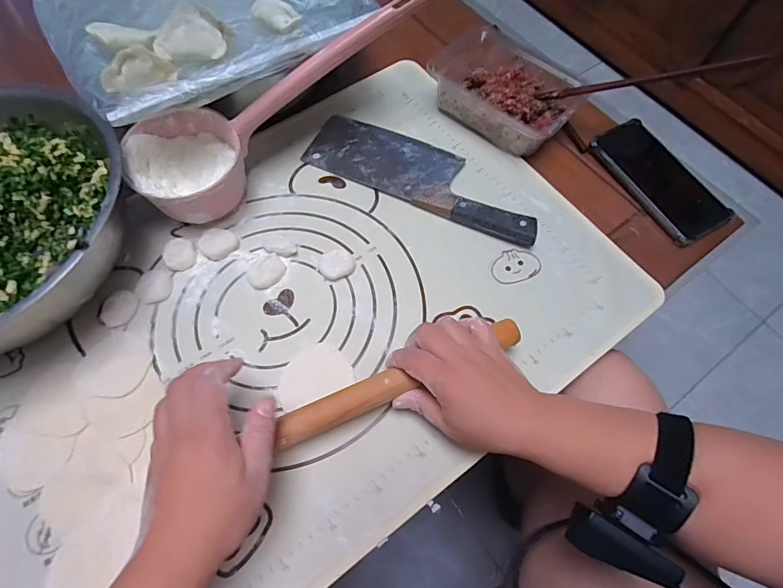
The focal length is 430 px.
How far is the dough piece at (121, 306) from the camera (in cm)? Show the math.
Edge pixels: (100, 308), (137, 308)
Real span ~ 3.8 cm
Span in the image = 137 - 100 = 37 px
Depth = focal length * real span / span in the image = 430 * 3.8 / 37 = 44.2 cm
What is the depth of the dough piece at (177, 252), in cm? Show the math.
Edge pixels: (161, 254), (197, 254)
Real span ~ 3.8 cm
Span in the image = 197 - 161 = 36 px
Depth = focal length * real span / span in the image = 430 * 3.8 / 36 = 45.4 cm
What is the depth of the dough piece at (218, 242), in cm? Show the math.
Edge pixels: (196, 244), (239, 244)
Real span ~ 4.6 cm
Span in the image = 239 - 196 = 43 px
Depth = focal length * real span / span in the image = 430 * 4.6 / 43 = 46.0 cm
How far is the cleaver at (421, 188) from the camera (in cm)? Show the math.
Edge pixels: (317, 135), (537, 221)
Real span ~ 28.0 cm
Span in the image = sqrt((537 - 317)**2 + (221 - 135)**2) = 236 px
Depth = focal length * real span / span in the image = 430 * 28.0 / 236 = 51.0 cm
